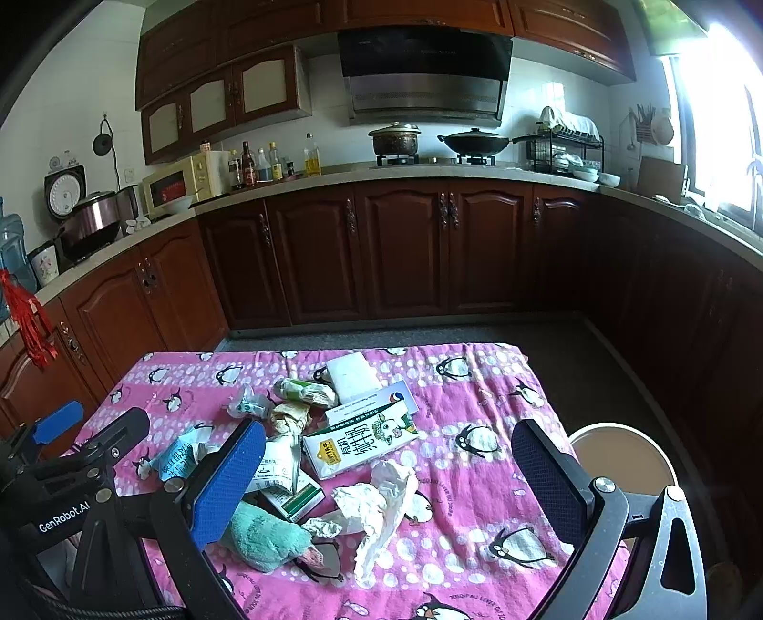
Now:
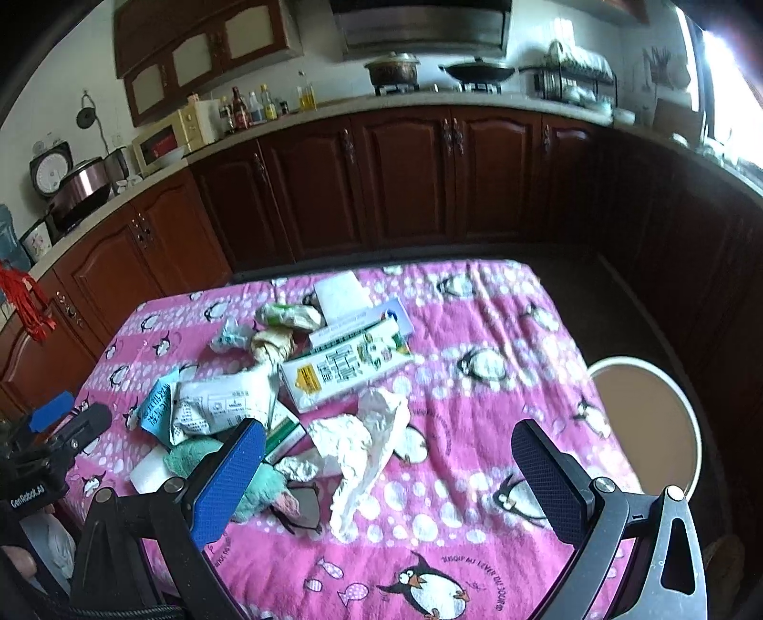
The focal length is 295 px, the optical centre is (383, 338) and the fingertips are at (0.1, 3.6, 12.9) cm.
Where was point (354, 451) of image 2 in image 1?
[373, 513]
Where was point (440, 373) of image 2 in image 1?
[441, 447]
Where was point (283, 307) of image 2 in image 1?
[300, 384]
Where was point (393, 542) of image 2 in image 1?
[407, 586]
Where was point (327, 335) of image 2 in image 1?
[342, 412]
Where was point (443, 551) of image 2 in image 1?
[450, 591]
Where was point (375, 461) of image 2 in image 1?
[389, 521]
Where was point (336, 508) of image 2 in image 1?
[359, 560]
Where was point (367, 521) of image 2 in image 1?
[383, 570]
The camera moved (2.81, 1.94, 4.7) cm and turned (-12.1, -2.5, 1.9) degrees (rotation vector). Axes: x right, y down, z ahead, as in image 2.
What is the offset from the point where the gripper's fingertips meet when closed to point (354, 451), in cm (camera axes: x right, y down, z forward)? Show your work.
Match in image 1: (373, 513)
Lens distortion: noticeable, but triangulation still works here
Without the rotation = (373, 513) rotated by (12.1, 2.5, -1.9) degrees = (391, 437)
Disparity in x = 391 − 354 = 37 px
Pixels from centre = 391 − 383 = 8 px
Depth = (focal length × move right − pixels from centre × move ahead) / disparity = (295 × 2.81 − 8 × 4.7) / 37 = (828.95 − 37.6) / 37 = 791.35 / 37 = 21.4 cm
Right of the camera ≈ -2.2 cm
Down from the camera ≈ 8.6 cm
From the fingertips = (right, down, depth) − fingertips = (-2.2, 8.6, 21.4) − (0.1, 3.6, 12.9) = (-2.3, 5.0, 8.5) cm
Would closing now pinch that exact spot? no
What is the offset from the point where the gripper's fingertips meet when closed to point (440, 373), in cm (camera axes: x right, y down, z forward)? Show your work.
Match in image 1: (441, 447)
Lens distortion: too large to triangulate
Estimated depth ≈ 29.3 cm
Right of the camera = (x − centre x) × depth / focal length = (440 − 383) × 29.3 / 295 = 5.7 cm
Down from the camera = (y − centre y) × depth / focal length = (373 − 338) × 29.3 / 295 = 3.5 cm
From the fingertips = (right, down, depth) − fingertips = (5.7, 3.5, 29.3) − (0.1, 3.6, 12.9) = (5.6, -0.1, 16.4) cm
Would closing now pinch that exact spot? no
